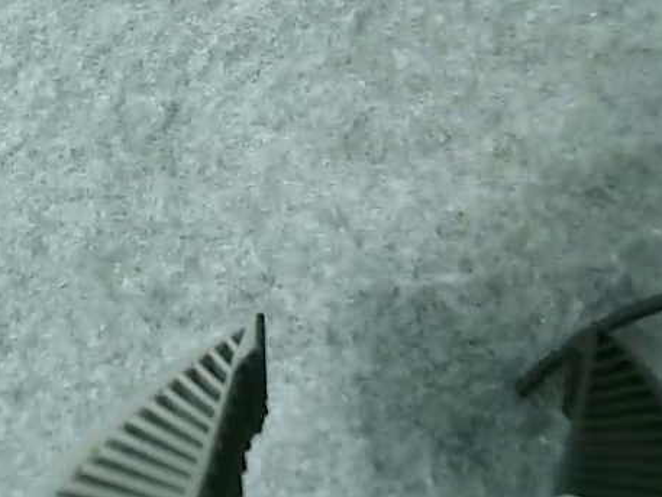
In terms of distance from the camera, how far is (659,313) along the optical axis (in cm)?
14.5

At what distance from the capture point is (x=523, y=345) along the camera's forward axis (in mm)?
150

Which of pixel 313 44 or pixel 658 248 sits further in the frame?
pixel 313 44

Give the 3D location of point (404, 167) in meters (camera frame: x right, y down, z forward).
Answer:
(0.019, -0.021, 0.170)

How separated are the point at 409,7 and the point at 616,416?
0.131 metres

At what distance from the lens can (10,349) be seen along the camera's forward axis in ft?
0.614

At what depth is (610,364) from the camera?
4.19 inches

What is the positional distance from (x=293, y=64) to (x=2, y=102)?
102 millimetres

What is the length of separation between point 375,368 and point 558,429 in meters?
0.042

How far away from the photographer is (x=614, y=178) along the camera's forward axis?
15.6cm

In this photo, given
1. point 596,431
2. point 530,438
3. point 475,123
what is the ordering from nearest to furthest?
point 596,431
point 530,438
point 475,123

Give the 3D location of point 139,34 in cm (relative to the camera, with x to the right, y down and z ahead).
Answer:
(-6.1, -6.9, 20.7)

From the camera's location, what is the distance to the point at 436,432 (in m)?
0.150

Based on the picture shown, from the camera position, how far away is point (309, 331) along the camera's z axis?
165 millimetres

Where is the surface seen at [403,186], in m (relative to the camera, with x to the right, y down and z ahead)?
(0.019, -0.016, 0.169)

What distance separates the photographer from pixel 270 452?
15.9 centimetres

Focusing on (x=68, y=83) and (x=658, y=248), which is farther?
(x=68, y=83)

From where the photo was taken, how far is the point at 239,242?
17.7 centimetres

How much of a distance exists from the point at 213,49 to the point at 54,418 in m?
0.114

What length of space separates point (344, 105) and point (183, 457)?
11.8 cm

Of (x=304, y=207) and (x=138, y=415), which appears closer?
(x=138, y=415)

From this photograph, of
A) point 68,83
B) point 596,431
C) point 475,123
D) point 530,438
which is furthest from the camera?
point 68,83

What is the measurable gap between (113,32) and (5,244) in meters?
0.075
